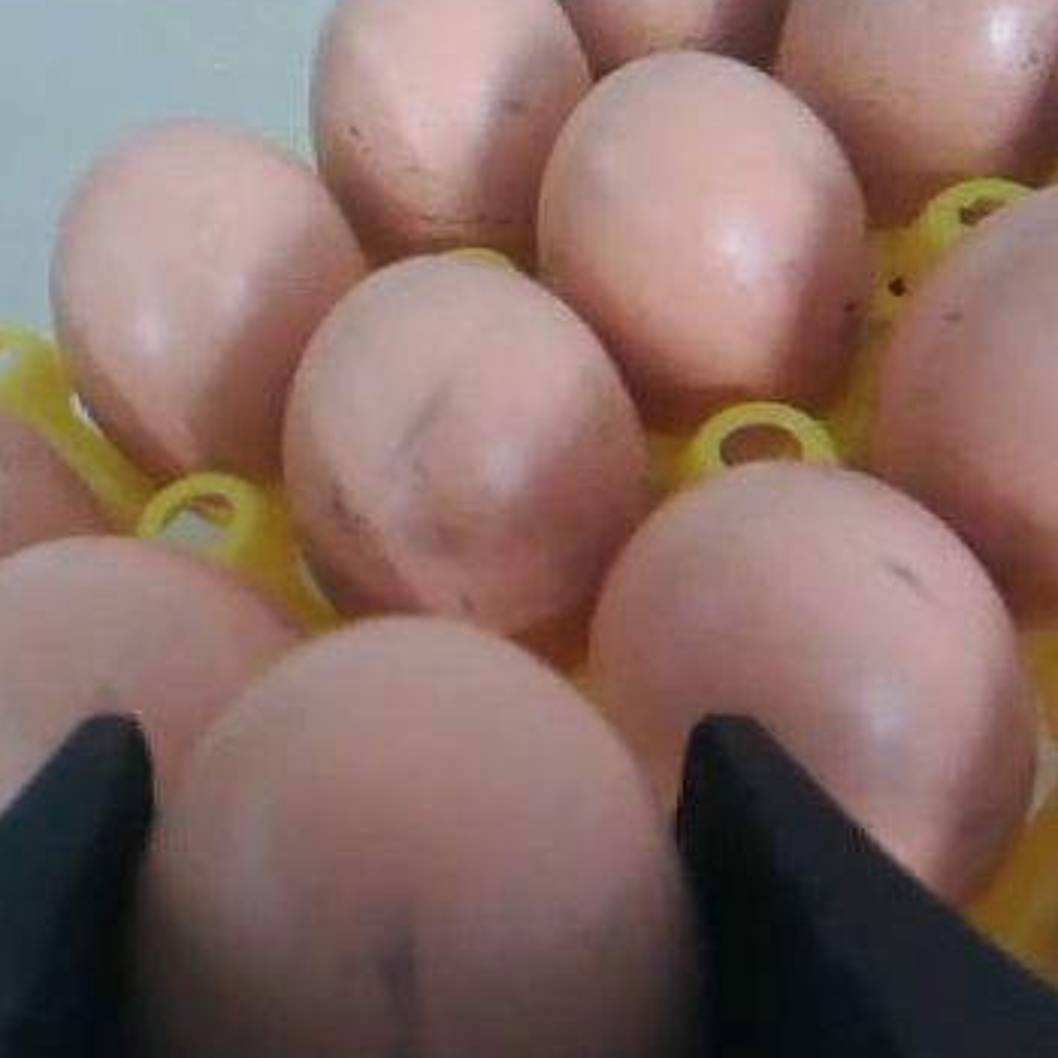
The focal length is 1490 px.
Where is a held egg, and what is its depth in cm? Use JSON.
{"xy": [418, 977], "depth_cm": 8.3}
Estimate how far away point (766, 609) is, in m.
0.123
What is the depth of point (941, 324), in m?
0.156
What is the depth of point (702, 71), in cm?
17.9
